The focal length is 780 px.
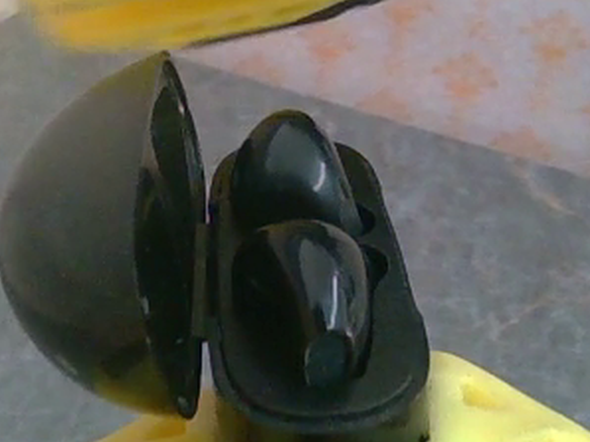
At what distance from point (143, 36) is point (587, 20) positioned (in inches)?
23.48

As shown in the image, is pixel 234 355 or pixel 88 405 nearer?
pixel 234 355

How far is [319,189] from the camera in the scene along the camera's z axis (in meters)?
0.084

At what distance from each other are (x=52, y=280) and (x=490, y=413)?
4.2 cm

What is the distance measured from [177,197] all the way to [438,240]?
54.8cm

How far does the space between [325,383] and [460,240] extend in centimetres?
56.0

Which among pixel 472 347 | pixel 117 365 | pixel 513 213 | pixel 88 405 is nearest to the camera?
pixel 117 365

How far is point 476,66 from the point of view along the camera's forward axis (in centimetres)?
72.3

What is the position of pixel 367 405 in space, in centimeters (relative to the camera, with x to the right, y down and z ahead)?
(0.6, 1.5, 6.8)

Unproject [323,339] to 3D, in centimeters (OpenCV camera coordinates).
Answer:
(0.2, 1.0, 6.6)

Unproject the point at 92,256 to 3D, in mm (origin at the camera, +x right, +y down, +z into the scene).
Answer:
(-16, 3, 62)

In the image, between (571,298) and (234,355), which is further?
(571,298)

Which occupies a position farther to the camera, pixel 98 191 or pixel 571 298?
pixel 571 298

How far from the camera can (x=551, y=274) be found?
59.3 centimetres

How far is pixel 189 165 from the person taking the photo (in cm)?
8.6

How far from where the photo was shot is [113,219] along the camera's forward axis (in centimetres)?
6.3

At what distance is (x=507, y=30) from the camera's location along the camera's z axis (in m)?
0.689

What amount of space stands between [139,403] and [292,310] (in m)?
0.014

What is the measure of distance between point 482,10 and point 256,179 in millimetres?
652

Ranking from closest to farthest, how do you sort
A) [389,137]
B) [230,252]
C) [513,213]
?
[230,252] → [513,213] → [389,137]

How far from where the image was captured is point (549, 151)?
748 mm

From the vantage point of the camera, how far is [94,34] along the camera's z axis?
0.145m

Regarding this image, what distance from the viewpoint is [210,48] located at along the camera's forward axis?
2.697 ft
